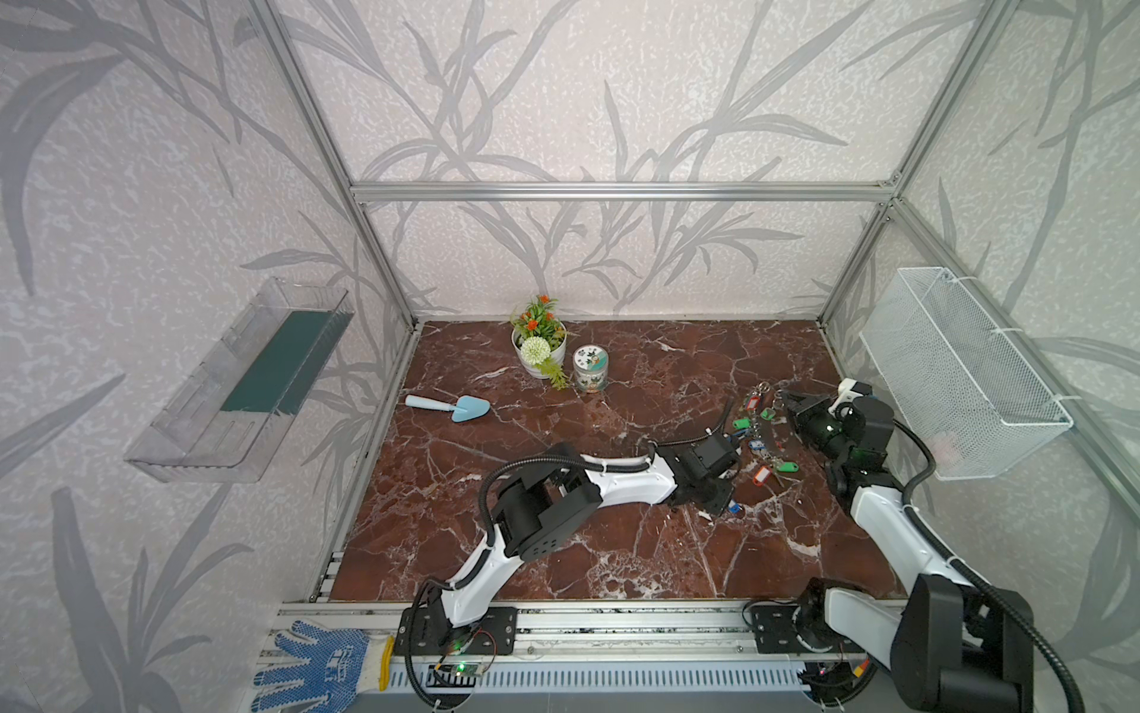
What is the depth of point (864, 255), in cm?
108.5
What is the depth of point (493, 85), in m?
0.831
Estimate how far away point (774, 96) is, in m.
0.850
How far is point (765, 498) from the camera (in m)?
0.914
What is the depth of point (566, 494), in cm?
52.0
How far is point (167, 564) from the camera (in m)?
0.581
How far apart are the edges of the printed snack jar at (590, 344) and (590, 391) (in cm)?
11.3
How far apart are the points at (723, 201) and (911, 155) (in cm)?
37.9
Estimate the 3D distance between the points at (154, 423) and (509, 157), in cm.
73.7
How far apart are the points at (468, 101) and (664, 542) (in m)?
0.938
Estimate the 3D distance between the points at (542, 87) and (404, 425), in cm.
78.3
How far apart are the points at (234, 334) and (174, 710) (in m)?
0.523
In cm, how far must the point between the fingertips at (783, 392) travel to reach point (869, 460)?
22.4
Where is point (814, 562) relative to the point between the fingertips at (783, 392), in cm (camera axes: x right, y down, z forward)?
4.7, 32.0, -3.0
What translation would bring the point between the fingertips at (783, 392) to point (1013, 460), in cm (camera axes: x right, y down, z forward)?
28.5, 9.3, -17.7
